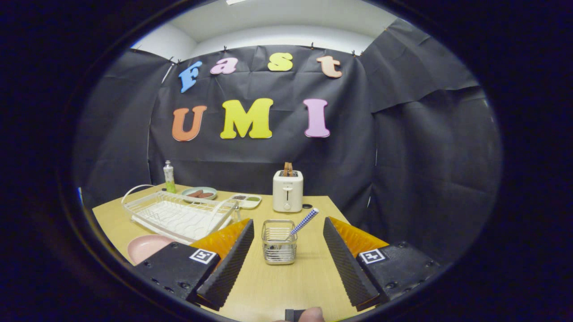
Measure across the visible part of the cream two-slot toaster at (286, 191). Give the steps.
Actual size ≈ 11.8 cm
Opposite edges: (272, 191), (302, 191)
Size in pixels = 302 − 272 = 30 px
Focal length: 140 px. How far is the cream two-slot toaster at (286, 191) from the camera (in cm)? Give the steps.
Distance from the camera = focal length × actual size / size in pixels = 140 × 11.8 / 30 = 55.1 cm
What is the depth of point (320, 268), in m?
0.246
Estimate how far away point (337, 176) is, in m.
0.935
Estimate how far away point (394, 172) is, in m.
0.692
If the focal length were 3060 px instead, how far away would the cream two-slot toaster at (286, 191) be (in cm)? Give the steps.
Distance from the camera = focal length × actual size / size in pixels = 3060 × 11.8 / 30 = 1203.6 cm
